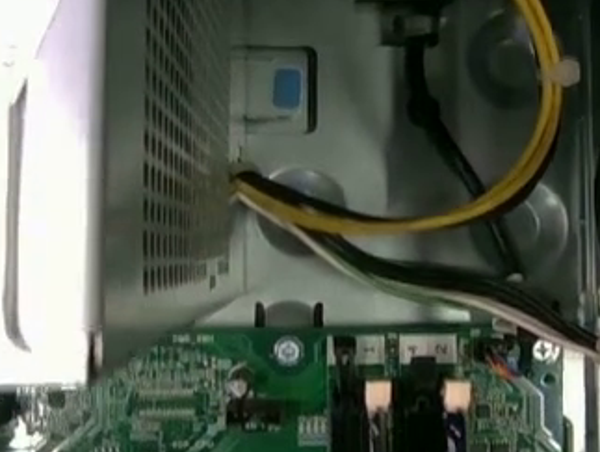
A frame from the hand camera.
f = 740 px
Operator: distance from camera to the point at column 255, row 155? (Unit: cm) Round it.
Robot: 22 cm
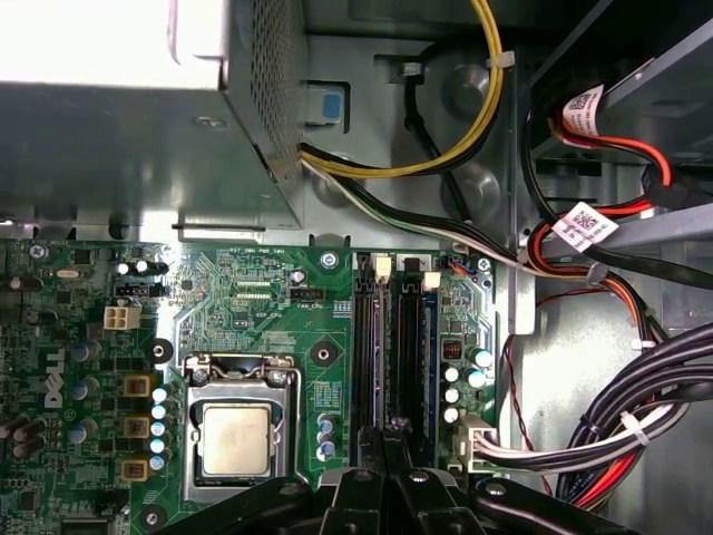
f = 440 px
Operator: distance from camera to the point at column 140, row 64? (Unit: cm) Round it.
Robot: 6 cm
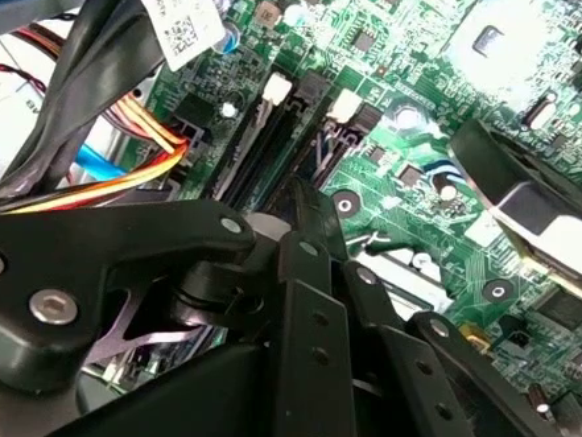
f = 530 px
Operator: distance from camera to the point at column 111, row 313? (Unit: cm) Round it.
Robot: 10 cm
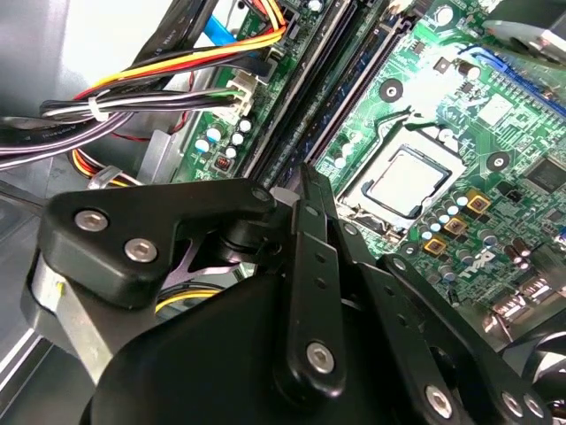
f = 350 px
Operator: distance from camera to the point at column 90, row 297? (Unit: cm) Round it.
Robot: 7 cm
